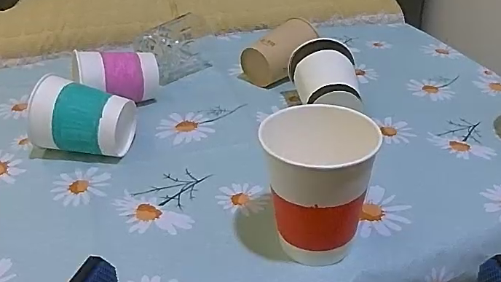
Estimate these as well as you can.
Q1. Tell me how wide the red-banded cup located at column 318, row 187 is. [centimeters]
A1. A grasp on the red-banded cup located at column 318, row 187 requires a jaw opening of about 6.1 centimeters.

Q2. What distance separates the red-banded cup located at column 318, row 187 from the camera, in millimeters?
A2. The range from the camera to the red-banded cup located at column 318, row 187 is 255 millimeters.

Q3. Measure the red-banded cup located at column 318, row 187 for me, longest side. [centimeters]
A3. The actual length of the red-banded cup located at column 318, row 187 is close to 10.4 centimeters.

